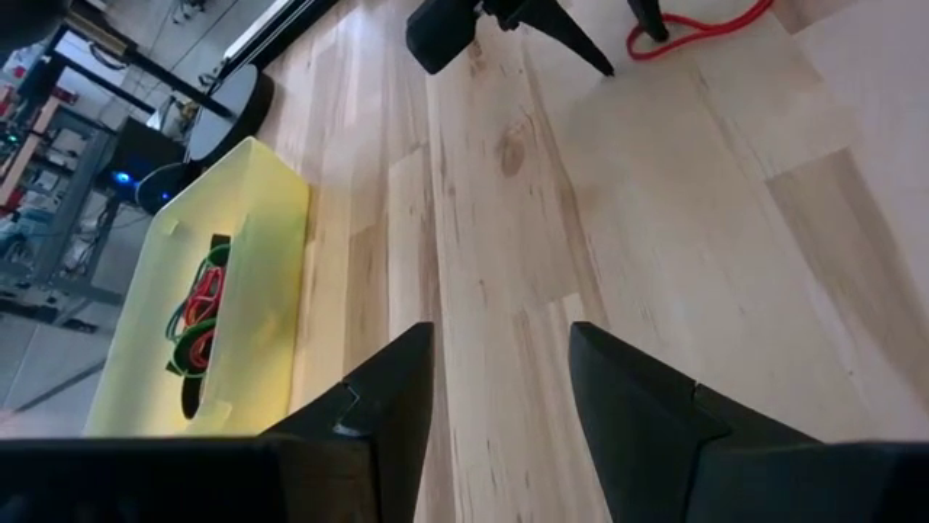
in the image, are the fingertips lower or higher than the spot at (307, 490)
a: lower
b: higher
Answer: b: higher
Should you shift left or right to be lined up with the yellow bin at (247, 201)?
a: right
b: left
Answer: b: left
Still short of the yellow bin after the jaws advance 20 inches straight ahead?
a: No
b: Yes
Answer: a: No
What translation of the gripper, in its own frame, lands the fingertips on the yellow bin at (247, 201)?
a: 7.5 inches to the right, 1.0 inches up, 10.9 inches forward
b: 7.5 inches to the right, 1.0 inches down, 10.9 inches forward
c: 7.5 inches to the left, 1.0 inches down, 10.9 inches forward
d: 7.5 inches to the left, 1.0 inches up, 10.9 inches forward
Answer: c: 7.5 inches to the left, 1.0 inches down, 10.9 inches forward
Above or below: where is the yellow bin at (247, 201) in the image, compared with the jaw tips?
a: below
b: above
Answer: b: above
